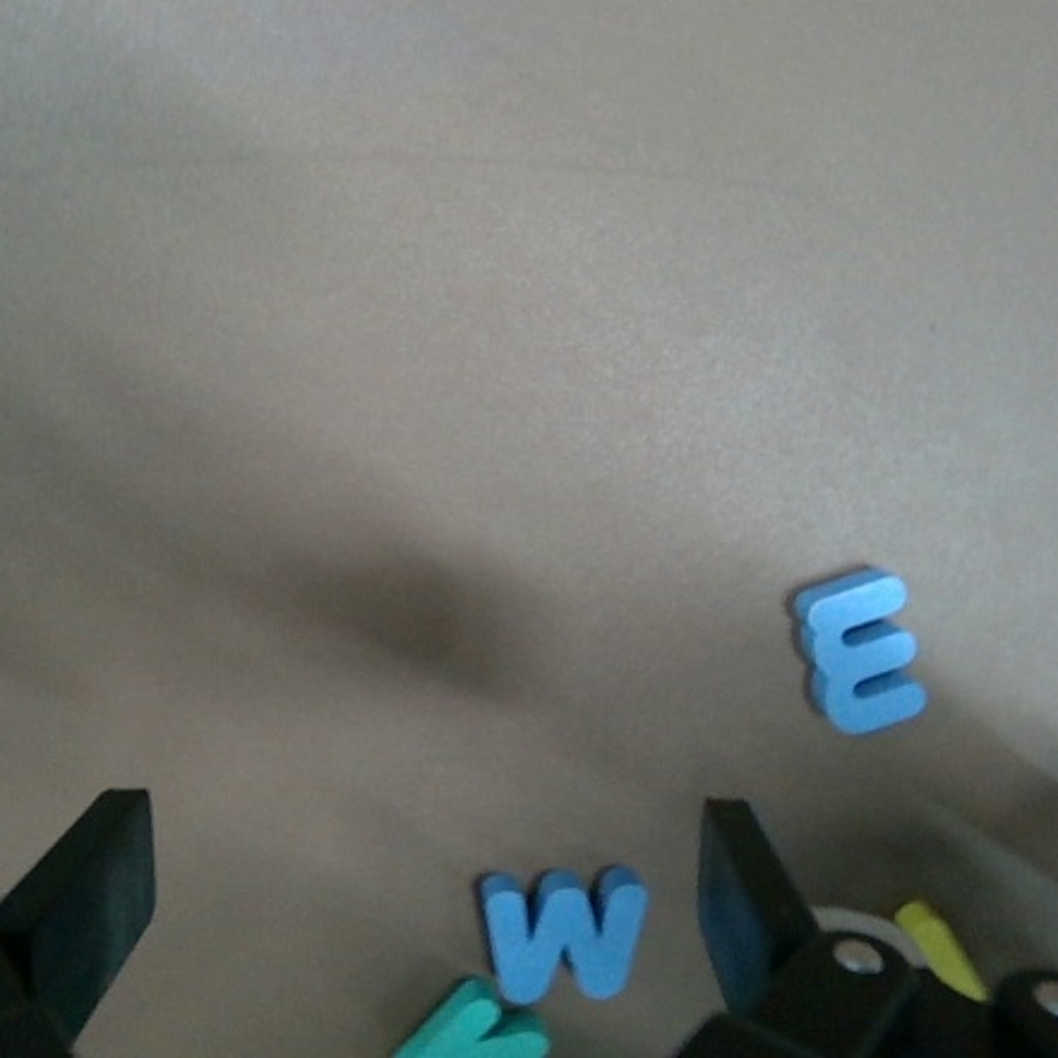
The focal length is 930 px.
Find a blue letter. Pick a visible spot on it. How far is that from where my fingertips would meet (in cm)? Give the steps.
Where the fingertips would meet: pixel (429, 843), depth ≈ 16.4 cm
Blue letter: pixel (572, 932), depth ≈ 22.3 cm
Forward = object depth − fingertip depth = 22.3 − 16.4 = 5.9 cm
Right of the fingertips ≈ 3.1 cm
Down from the fingertips ≈ 4.4 cm
Distance = √(forward² + right² + down²) = √(5.9² + 3.1² + 4.4²) = 8.0 cm
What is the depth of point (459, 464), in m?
0.20
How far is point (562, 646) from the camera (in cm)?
21.3
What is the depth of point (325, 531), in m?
0.20
